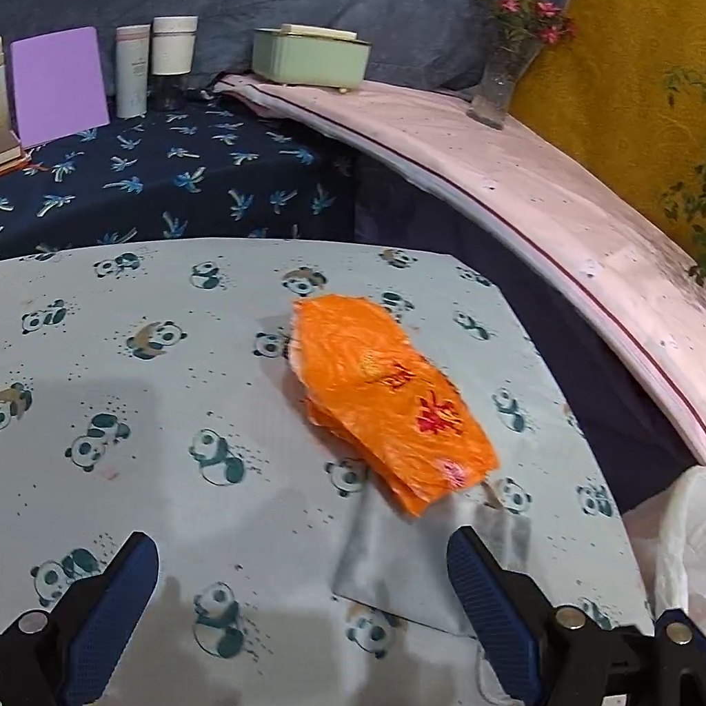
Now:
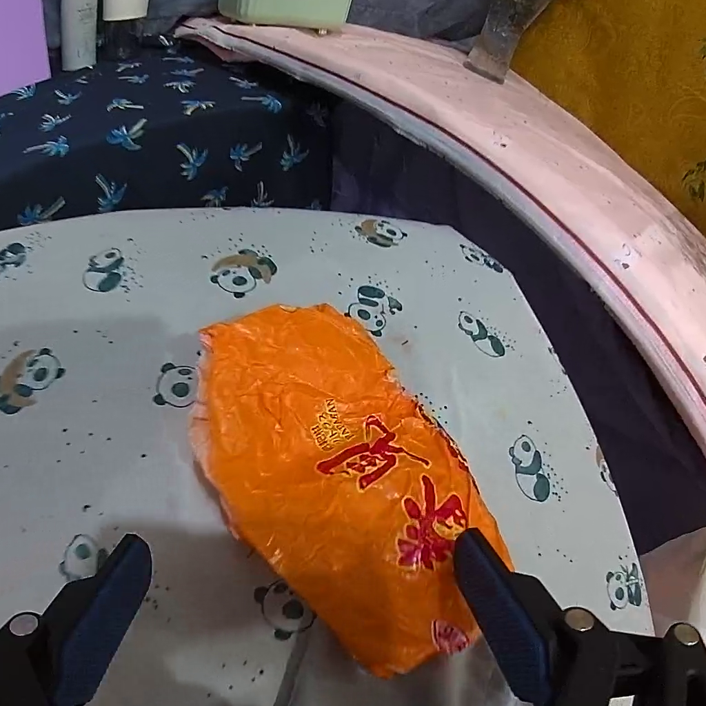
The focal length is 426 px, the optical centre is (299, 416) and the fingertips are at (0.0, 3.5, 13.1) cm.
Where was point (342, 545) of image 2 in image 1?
[384, 418]
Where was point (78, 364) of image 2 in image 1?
[196, 331]
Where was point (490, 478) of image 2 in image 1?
[478, 411]
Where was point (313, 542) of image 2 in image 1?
[367, 416]
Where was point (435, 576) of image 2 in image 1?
[441, 437]
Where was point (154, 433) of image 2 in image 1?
[255, 371]
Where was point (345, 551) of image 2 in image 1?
[386, 422]
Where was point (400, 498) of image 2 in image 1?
[416, 397]
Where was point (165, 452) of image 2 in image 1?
[264, 382]
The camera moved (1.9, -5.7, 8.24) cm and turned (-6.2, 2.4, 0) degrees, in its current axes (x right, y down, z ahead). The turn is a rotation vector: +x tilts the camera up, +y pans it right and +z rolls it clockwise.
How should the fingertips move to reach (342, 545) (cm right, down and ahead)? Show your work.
Same point in image 1: (384, 418)
Lens distortion: small
Without the rotation = (384, 418) rotated by (6.2, -2.4, 0) degrees = (366, 372)
Disparity in y = 372 − 545 = -173 px
Pixels from centre = 372 − 416 = -44 px
Depth = (focal length × move down − pixels from centre × move ahead) / disparity = (426 × (-5.7) − (-44) × 8.24) / (-173) = (-2428.2 − (-362.56)) / (-173) = -2065.64 / (-173) = 11.9 cm
Right of the camera ≈ 1.3 cm
Down from the camera ≈ 3.8 cm
Offset = (right, down, depth) − fingertips = (1.3, 3.8, 11.9) − (0.0, 3.5, 13.1) = (1.3, 0.3, -1.2) cm
Would closing now pinch that exact spot? yes
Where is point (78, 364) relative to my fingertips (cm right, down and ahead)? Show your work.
Same point in image 1: (196, 331)
Lens distortion: too large to triangulate
Depth by eye ≈ 16.1 cm
Right of the camera ≈ -9.3 cm
Down from the camera ≈ -2.2 cm
Offset = (right, down, depth) − fingertips = (-9.3, -2.2, 16.1) − (0.0, 3.5, 13.1) = (-9.3, -5.7, 3.0) cm
Would closing now pinch that exact spot? no
